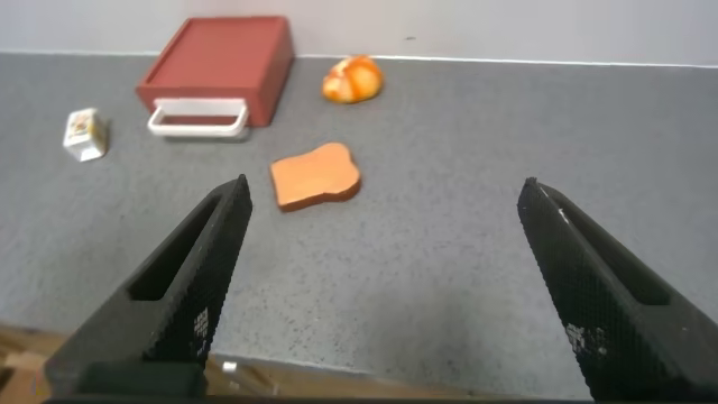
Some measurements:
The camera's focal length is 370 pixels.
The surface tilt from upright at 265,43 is 86 deg.
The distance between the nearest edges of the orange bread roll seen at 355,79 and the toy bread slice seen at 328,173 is 11.3 cm.
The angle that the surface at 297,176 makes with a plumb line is 88 deg.
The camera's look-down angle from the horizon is 53 deg.
